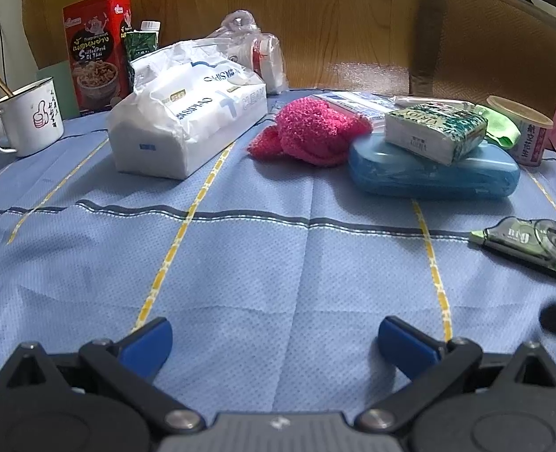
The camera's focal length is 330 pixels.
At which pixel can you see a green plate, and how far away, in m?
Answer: I can't find the green plate in this picture.
How far is the fuzzy pink cloth @ (309,130) to point (53,38)?
Answer: About 0.563 meters.
Estimate the distance from the camera to point (169,107).
Answer: Roughly 0.238 meters from the viewpoint.
Give a pixel on a small round cup, and its distance along the optical axis in m.
Answer: (531,134), 0.261 meters
which one closer to camera, point (301,21) or point (181,391)?
Answer: It looks like point (181,391) is nearer.
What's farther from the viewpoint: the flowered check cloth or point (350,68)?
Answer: I'd need a view that shows the flowered check cloth, and this one doesn't.
Locate a light green cloth and estimate the distance from the camera (m).
Answer: (502,128), 0.247 meters
